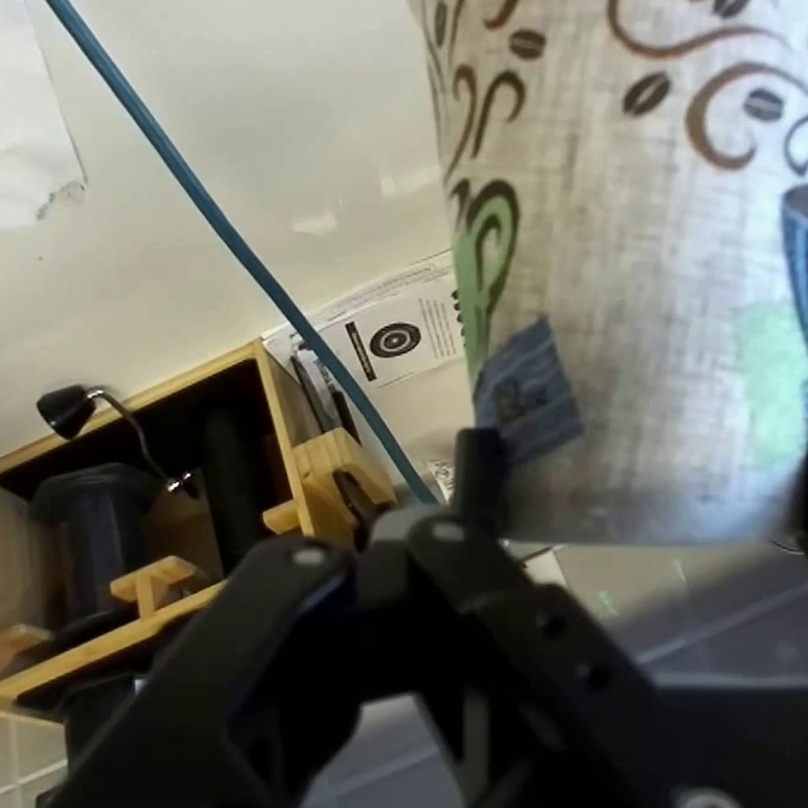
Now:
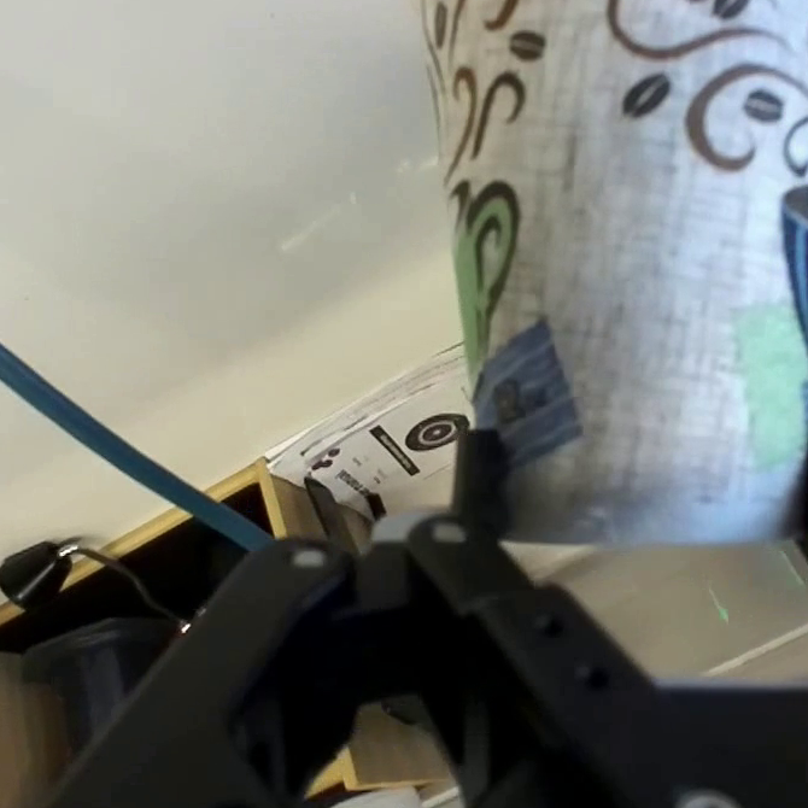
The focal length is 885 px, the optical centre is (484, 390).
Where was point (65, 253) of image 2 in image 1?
[167, 121]
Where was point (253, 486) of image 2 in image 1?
[250, 362]
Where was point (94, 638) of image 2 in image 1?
[98, 478]
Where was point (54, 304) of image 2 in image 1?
[149, 162]
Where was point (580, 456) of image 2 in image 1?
moved
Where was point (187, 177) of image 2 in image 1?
[261, 78]
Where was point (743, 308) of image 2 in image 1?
moved
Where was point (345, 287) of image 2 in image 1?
[348, 191]
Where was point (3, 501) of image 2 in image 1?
[60, 334]
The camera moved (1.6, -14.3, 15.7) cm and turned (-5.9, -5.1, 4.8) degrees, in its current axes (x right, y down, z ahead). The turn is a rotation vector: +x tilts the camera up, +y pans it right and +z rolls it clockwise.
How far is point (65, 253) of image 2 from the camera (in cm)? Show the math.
In image 1: (167, 121)
Lens distortion: small
With the camera's turn undone = (167, 121) rotated by (5.9, 5.1, -4.8) degrees = (219, 52)
Disparity in y = 52 - 253 = -201 px
Pixels from centre = 52 - 390 = -338 px
Depth = (focal length * move down - pixels from centre * move ahead) / disparity = (885 * (-14.3) - (-338) * 15.7) / (-201) = (-12655.5 - (-5306.6)) / (-201) = -7348.9 / (-201) = 36.6 cm
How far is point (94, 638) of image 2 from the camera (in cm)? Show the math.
In image 1: (98, 478)
Lens distortion: small
With the camera's turn undone = (98, 478) rotated by (5.9, 5.1, -4.8) degrees = (195, 413)
Disparity in y = 413 - 638 = -225 px
Pixels from centre = 413 - 390 = 23 px
Depth = (focal length * move down - pixels from centre * move ahead) / disparity = (885 * (-14.3) - 23 * 15.7) / (-225) = (-12655.5 - 361.1) / (-225) = -13016.6 / (-225) = 57.9 cm
